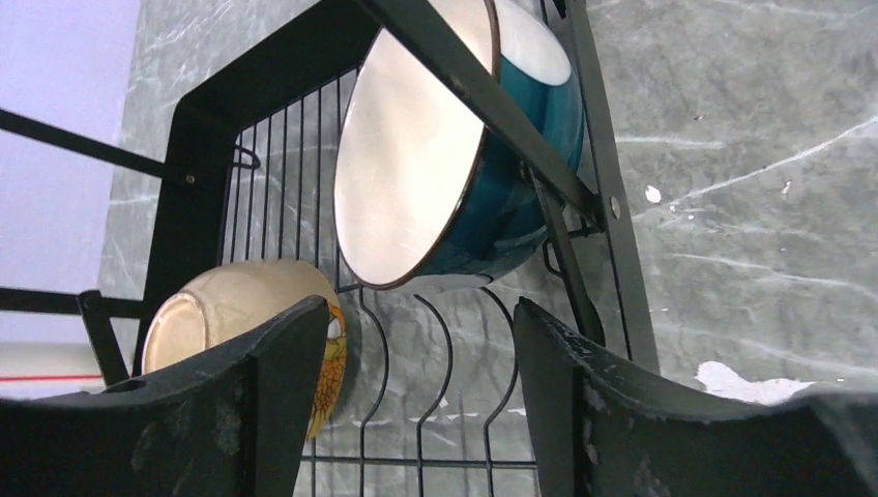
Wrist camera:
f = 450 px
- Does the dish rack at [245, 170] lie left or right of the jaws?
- left
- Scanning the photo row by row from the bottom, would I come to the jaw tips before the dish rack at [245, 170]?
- yes
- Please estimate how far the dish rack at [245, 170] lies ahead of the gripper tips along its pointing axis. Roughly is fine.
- ~21 centimetres
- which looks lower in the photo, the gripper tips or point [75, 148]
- the gripper tips
